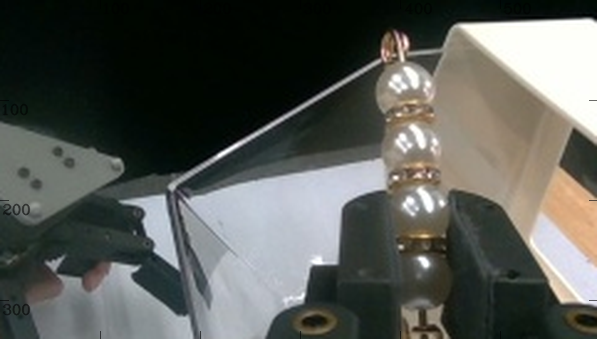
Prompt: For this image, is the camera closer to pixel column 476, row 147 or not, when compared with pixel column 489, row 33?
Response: No.

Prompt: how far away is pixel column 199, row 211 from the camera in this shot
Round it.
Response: Its depth is about 0.20 m.

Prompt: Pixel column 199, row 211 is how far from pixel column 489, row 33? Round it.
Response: Around 0.12 m.

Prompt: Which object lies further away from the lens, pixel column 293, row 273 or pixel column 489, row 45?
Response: The farther one is pixel column 293, row 273.

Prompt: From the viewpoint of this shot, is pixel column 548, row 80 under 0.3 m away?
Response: Yes.

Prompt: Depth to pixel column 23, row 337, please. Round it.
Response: Depth: 0.27 m.

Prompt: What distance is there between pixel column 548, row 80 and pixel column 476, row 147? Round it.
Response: ~0.07 m

